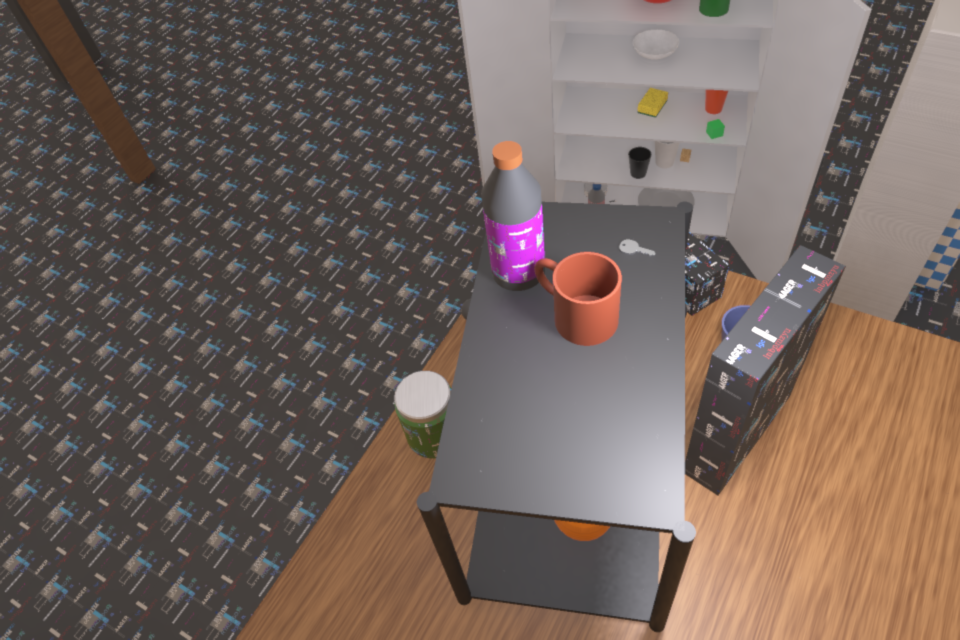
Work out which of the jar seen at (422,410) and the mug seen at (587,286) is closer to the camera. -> The mug
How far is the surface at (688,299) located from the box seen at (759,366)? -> 40.4 cm
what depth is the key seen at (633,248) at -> 90.2 cm
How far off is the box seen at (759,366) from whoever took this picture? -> 80.0 cm
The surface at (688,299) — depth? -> 119.4 cm
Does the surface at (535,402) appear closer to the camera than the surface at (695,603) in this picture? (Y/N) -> Y
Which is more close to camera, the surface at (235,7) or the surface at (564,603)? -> The surface at (564,603)
